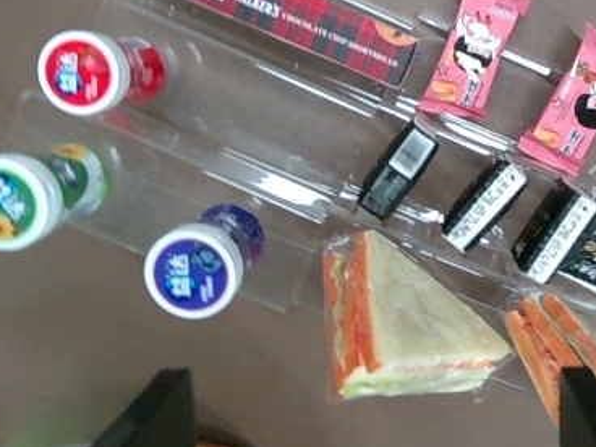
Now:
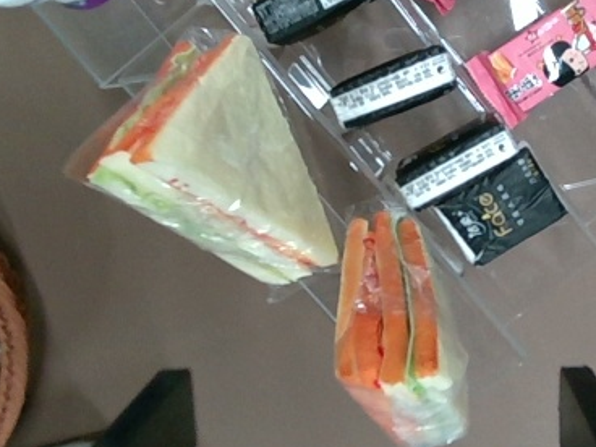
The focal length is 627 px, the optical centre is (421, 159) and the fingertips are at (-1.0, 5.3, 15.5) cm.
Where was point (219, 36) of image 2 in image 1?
[350, 238]
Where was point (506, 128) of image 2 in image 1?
[575, 182]
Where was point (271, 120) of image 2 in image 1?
[420, 280]
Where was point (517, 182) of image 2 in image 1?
out of view
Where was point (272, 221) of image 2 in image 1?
[461, 351]
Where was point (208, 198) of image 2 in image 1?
[419, 365]
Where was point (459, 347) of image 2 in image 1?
out of view
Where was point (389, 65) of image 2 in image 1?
[474, 192]
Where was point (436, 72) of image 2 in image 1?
[511, 180]
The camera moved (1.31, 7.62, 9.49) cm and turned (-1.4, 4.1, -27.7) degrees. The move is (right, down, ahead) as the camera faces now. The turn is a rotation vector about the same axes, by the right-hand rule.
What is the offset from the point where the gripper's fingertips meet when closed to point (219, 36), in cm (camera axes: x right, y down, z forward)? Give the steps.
In image 1: (350, 238)
Lens distortion: small
Corrected for the turn = (350, 238) rotated by (1.4, -4.1, 27.7) degrees = (281, 171)
Shift in y = 171 - 36 = 135 px
Pixels from centre = 171 - 159 = 12 px
Depth = (focal length * move down - pixels from centre * move ahead) / shift = (627 * 7.62 - 12 * 9.49) / 135 = (4777.74 - 113.88) / 135 = 4663.86 / 135 = 34.5 cm
Right of the camera = (x - centre x) * depth / focal length = (219 - 421) * 34.5 / 627 = -11.1 cm
Down from the camera = (y - centre y) * depth / focal length = (36 - 159) * 34.5 / 627 = -6.8 cm
From the fingertips = (right, down, depth) - fingertips = (-11.1, -6.8, 34.5) - (-1.0, 5.3, 15.5) = (-10.1, -12.1, 19.0) cm
Between the fingers? no
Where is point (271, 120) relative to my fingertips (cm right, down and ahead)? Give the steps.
In image 1: (420, 280)
Lens distortion: small
Corrected for the turn = (420, 280) rotated by (1.4, -4.1, 27.7) degrees = (324, 240)
Shift in y = 240 - 120 = 120 px
Pixels from centre = 240 - 159 = 81 px
Depth = (focal length * move down - pixels from centre * move ahead) / shift = (627 * 7.62 - 81 * 9.49) / 120 = (4777.74 - 768.69) / 120 = 4009.05 / 120 = 33.4 cm
Right of the camera = (x - centre x) * depth / focal length = (271 - 421) * 33.4 / 627 = -8.0 cm
Down from the camera = (y - centre y) * depth / focal length = (120 - 159) * 33.4 / 627 = -2.1 cm
From the fingertips = (right, down, depth) - fingertips = (-8.0, -2.1, 33.4) - (-1.0, 5.3, 15.5) = (-7.0, -7.4, 17.9) cm
Between the fingers? no
